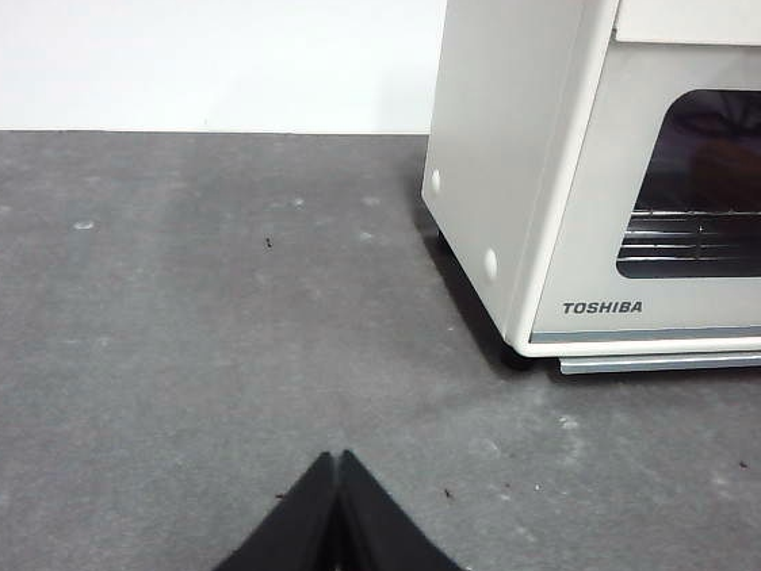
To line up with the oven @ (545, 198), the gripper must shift right.
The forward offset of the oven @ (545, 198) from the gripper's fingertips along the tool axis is 6.9 in.
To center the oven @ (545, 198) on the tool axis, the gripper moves 3.6 in to the right and 1.0 in up.
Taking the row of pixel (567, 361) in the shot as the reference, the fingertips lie below it.
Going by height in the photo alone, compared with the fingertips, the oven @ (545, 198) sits higher.
